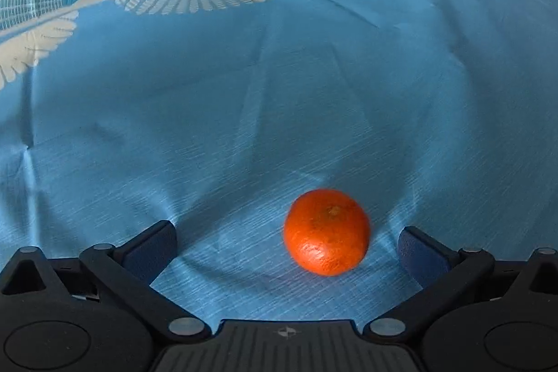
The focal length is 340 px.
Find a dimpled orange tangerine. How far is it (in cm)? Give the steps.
Position in the image: (326, 238)
Endpoints: (285, 218), (368, 246)
Size in pixels = sqrt((368 - 285)**2 + (246 - 218)**2) = 88 px
Physical size ~ 3.5 cm
Distance from the camera = focal length * physical size / size in pixels = 340 * 3.5 / 88 = 13.5 cm
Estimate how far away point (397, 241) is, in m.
0.14
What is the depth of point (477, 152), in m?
0.18
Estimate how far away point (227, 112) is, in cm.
20.8
